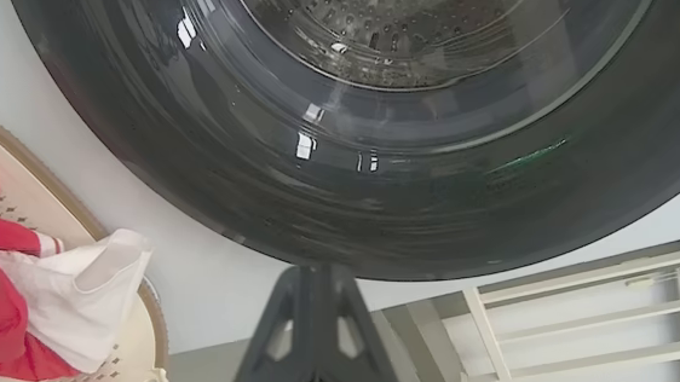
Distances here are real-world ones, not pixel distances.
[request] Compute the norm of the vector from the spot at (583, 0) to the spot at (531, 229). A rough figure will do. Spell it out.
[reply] six inches
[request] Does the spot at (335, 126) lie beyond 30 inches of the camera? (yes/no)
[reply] no
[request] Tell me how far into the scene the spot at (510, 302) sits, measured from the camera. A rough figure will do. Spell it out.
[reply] seventy-two inches
